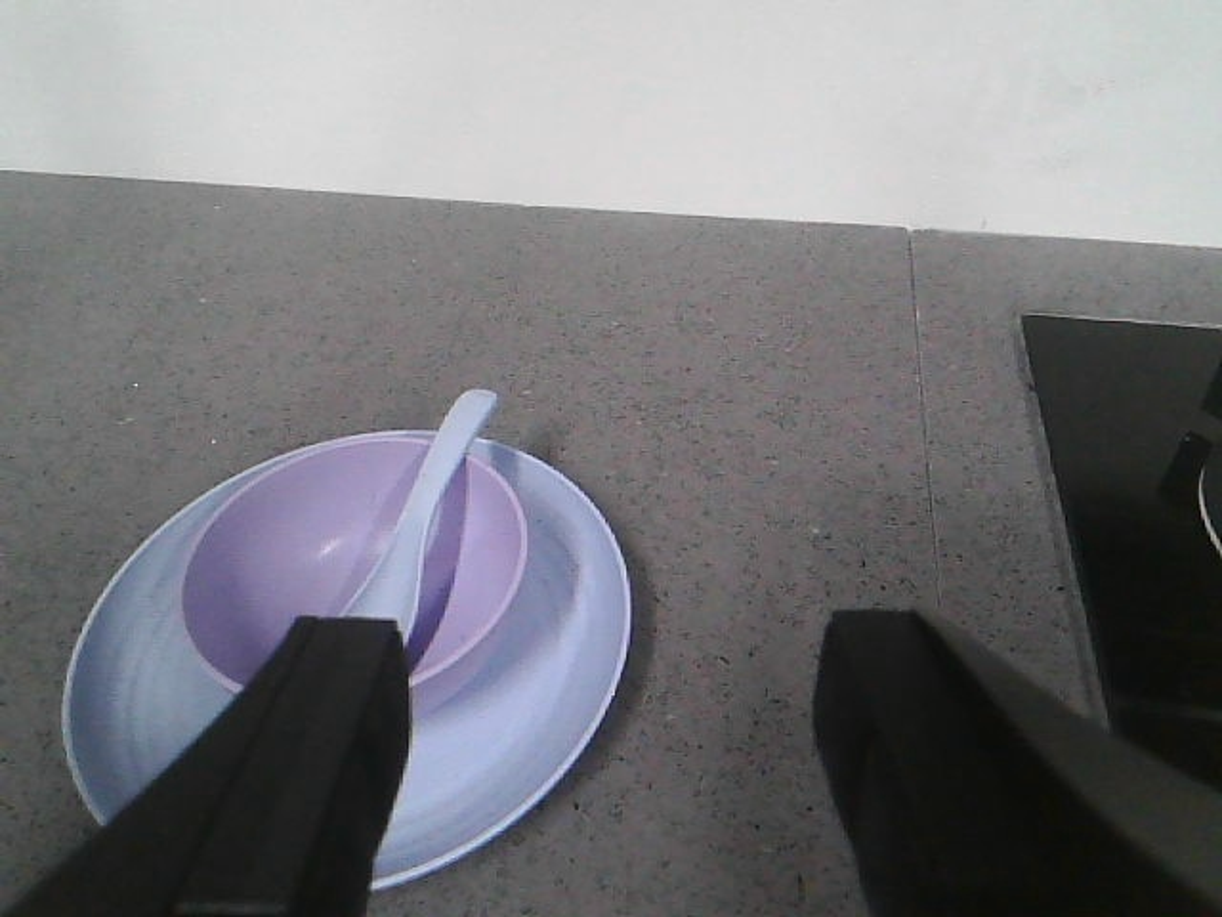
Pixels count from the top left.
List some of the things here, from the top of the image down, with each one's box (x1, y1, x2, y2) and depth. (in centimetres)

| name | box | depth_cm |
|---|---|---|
| black stove | [1023, 315, 1222, 787] | 50.8 |
| purple bowl | [181, 434, 527, 690] | 42.9 |
| light blue plate | [63, 441, 630, 888] | 37.4 |

